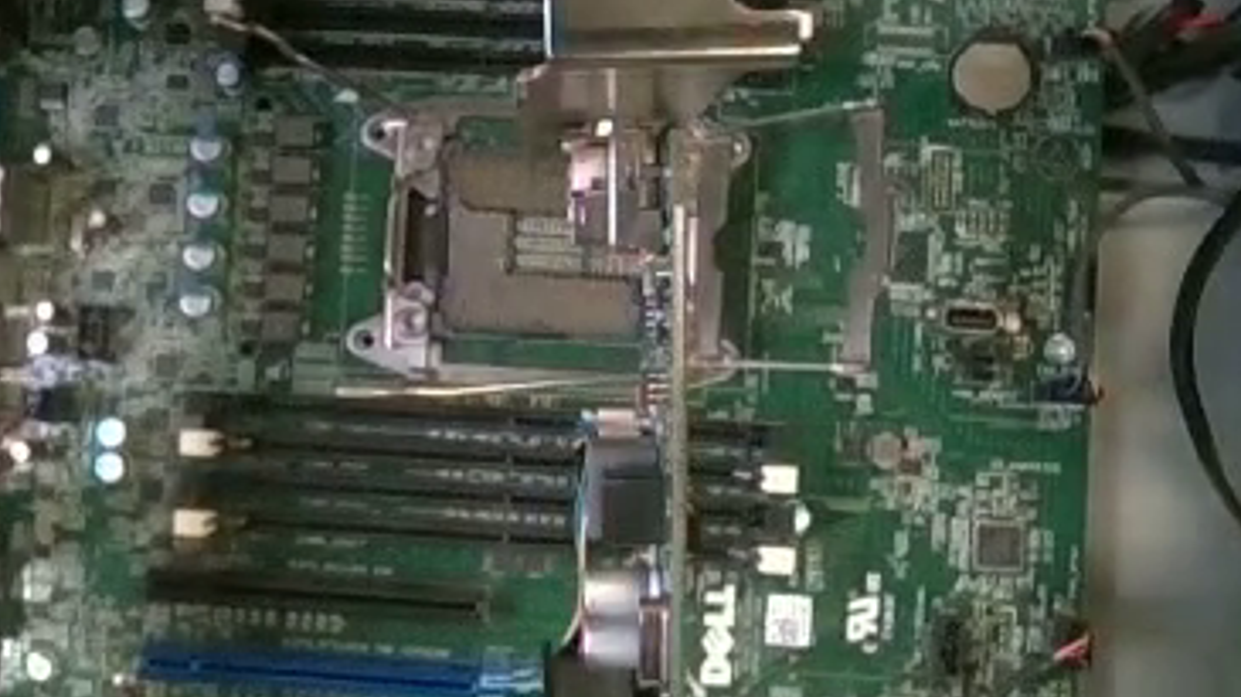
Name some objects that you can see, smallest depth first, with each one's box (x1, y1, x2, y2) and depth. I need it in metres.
black memory slot: [201, 490, 571, 547]; 0.352 m
black memory slot: [190, 452, 575, 503]; 0.354 m
black memory slot: [207, 398, 581, 462]; 0.355 m
black memory slot: [146, 568, 490, 622]; 0.356 m
black memory slot: [262, 10, 544, 71]; 0.359 m

